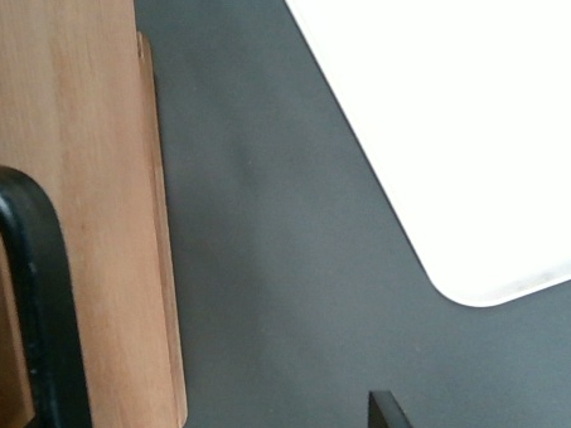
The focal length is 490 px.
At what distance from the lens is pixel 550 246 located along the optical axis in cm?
33.2

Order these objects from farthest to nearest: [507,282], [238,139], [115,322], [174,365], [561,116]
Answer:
1. [174,365]
2. [238,139]
3. [507,282]
4. [561,116]
5. [115,322]

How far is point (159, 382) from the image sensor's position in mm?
208

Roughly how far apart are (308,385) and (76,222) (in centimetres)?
29.2

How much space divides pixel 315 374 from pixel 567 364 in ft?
0.598

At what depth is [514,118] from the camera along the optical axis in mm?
323

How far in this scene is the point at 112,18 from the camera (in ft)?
0.644

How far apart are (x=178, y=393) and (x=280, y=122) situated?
25.7cm

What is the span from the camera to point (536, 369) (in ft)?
1.156

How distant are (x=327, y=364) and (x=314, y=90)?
0.713ft

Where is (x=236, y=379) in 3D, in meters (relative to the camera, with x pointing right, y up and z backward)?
(-0.044, -0.148, -0.426)

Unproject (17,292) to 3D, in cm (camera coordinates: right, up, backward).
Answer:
(-6.1, -1.8, -10.5)

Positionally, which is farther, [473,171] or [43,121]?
[473,171]

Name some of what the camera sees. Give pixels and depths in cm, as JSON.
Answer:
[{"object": "black handle", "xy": [44, 297], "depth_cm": 10.6}]

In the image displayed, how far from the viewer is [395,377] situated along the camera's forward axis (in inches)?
15.08

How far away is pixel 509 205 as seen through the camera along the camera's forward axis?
1.094 ft

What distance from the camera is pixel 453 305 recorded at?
0.359 m

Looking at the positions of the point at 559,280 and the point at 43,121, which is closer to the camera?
the point at 43,121
